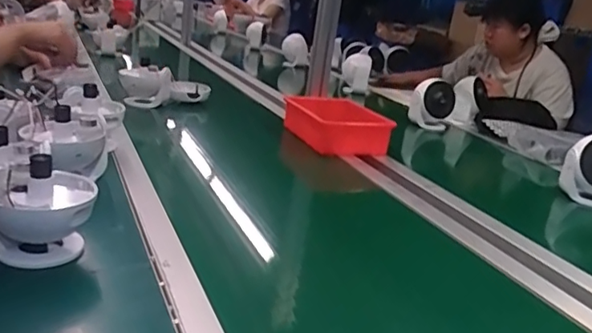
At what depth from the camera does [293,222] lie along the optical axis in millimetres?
1576

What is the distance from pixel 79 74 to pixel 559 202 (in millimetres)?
1029

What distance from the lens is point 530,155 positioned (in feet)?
4.425

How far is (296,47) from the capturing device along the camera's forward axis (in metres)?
2.341

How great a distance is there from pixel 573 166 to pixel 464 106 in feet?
1.821

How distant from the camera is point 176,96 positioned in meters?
1.386

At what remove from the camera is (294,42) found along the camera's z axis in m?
2.329

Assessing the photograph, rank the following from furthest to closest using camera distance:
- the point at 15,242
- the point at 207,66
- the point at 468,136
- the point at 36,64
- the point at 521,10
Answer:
the point at 207,66 → the point at 521,10 → the point at 468,136 → the point at 36,64 → the point at 15,242

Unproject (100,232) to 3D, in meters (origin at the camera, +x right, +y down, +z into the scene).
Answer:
(-0.255, 0.086, 0.736)

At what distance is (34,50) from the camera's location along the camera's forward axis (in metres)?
1.143

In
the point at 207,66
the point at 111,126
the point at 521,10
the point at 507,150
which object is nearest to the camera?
the point at 111,126

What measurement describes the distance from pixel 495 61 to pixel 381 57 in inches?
17.28

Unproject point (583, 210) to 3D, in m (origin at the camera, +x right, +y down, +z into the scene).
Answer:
(0.554, 0.086, 1.087)

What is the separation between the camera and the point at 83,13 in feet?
8.044

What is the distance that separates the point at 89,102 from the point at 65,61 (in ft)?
0.652

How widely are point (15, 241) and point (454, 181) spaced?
1355mm

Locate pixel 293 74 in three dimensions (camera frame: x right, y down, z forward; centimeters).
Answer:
(-0.8, -38.2, 233.0)

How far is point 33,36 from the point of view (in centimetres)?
106.6

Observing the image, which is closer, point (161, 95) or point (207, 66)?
point (161, 95)

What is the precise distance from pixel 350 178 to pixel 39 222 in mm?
712

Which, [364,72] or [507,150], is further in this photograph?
[364,72]

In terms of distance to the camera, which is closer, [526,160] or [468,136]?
[526,160]

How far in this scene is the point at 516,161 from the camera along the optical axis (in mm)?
1409
